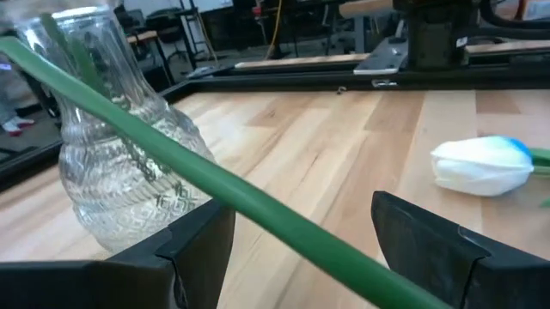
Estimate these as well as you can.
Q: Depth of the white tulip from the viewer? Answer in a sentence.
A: The distance from the camera to the white tulip is 144 mm.
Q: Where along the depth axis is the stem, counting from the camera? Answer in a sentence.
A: The depth of the stem is 48 mm.
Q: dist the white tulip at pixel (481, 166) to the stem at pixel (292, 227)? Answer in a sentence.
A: Measured point to point, the white tulip and the stem are 141 mm apart.
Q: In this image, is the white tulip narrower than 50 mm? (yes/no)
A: Yes
